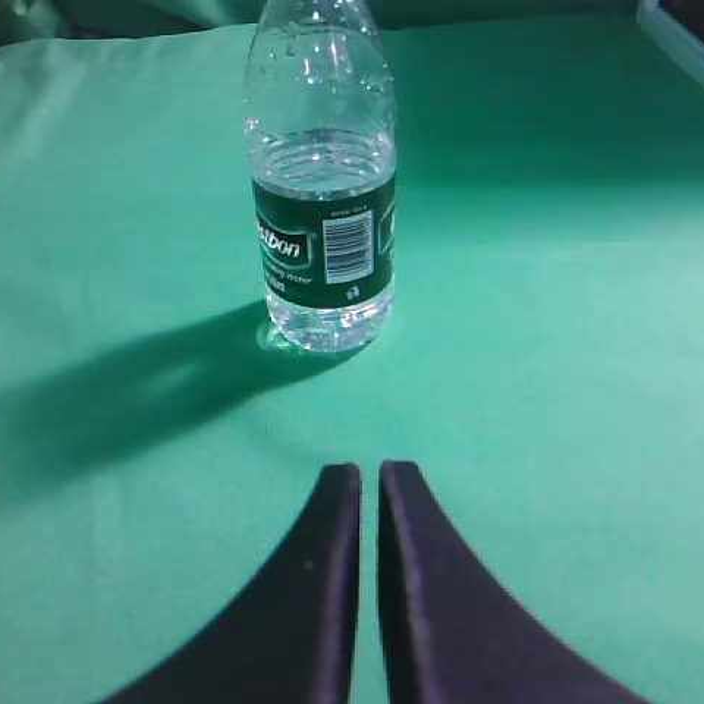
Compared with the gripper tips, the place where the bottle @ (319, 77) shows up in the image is higher.
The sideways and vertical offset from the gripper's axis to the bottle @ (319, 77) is 1.8 cm left and 6.7 cm up.
